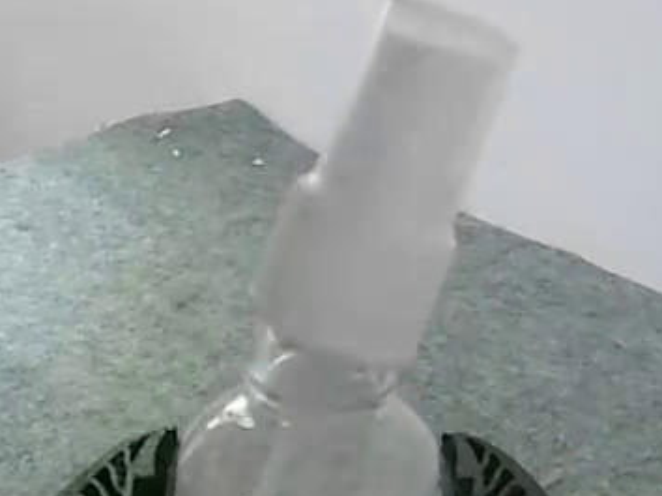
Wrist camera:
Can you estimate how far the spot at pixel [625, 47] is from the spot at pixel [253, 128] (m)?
Approx. 0.261 meters

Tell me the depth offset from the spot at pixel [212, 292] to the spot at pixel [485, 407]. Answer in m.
Approx. -0.070 meters

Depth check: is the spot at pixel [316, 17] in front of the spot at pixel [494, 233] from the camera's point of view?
No

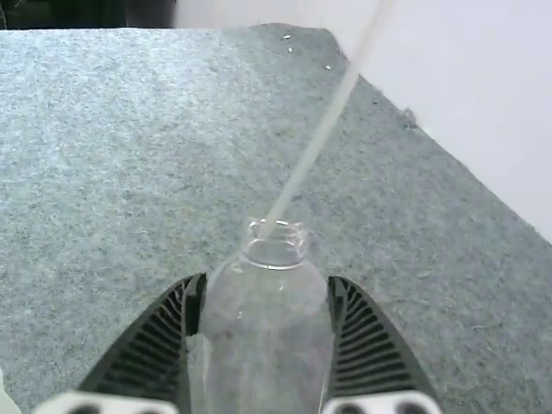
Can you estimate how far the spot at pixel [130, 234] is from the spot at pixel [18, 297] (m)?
Approx. 0.080 meters

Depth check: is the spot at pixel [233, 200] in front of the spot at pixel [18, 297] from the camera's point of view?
No

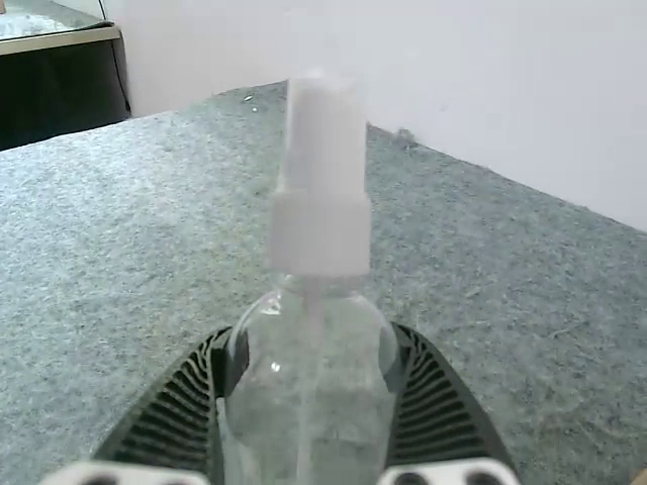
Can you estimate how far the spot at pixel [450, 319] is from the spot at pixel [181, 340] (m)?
Approx. 0.163 meters

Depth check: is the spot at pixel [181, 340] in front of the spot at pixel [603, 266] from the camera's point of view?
Yes

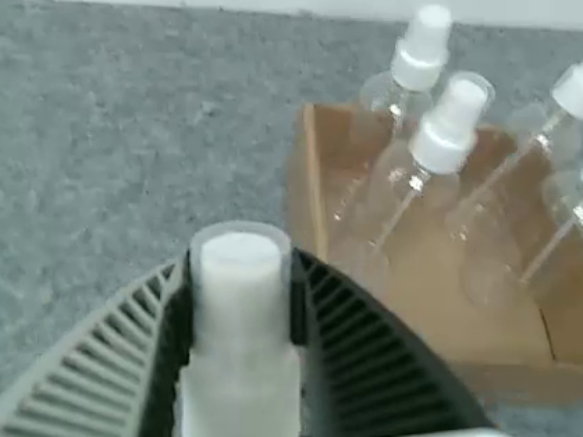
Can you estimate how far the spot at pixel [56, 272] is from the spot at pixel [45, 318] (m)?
Approx. 0.028 meters

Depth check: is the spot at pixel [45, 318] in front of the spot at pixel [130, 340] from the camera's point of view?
No

